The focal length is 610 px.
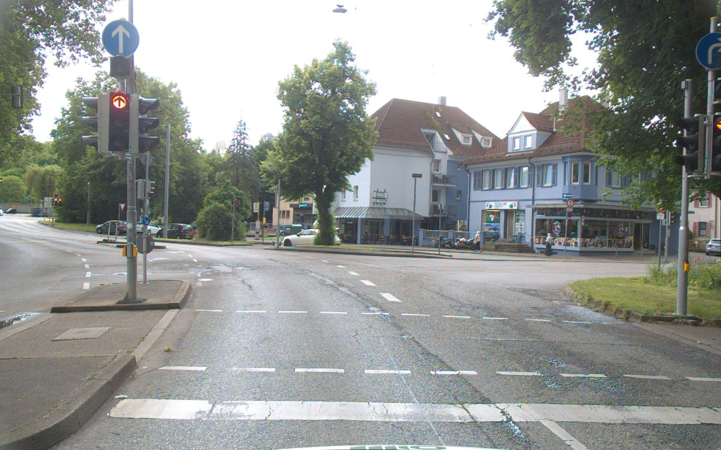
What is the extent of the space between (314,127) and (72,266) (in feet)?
54.5

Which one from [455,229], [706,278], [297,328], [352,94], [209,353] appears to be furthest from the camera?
[455,229]

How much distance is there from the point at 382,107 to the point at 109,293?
54237 mm

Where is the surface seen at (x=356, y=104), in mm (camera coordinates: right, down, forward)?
(-554, -6446, 35036)

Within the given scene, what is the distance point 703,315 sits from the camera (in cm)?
1095

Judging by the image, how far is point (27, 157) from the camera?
52143 millimetres

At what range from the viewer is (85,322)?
9016 millimetres

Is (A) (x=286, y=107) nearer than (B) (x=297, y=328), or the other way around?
(B) (x=297, y=328)

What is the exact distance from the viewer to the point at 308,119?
1342 inches

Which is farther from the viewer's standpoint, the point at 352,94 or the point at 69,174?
the point at 69,174

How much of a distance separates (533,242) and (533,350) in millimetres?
41256

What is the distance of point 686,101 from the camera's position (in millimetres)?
12567

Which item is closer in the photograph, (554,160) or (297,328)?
(297,328)

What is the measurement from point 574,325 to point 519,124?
42.0 metres

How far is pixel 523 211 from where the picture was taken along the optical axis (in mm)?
48954

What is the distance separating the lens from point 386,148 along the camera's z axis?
56.8 m

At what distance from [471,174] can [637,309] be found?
146 feet

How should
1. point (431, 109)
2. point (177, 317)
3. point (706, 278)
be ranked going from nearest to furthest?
point (177, 317) < point (706, 278) < point (431, 109)

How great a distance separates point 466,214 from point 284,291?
165 ft

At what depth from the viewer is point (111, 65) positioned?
30.9 ft

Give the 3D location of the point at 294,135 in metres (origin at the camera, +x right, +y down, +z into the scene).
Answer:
(-4.17, -4.77, 35.34)

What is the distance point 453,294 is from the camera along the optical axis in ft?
45.8

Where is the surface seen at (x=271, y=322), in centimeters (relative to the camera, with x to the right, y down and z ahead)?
(-142, 145, 908)
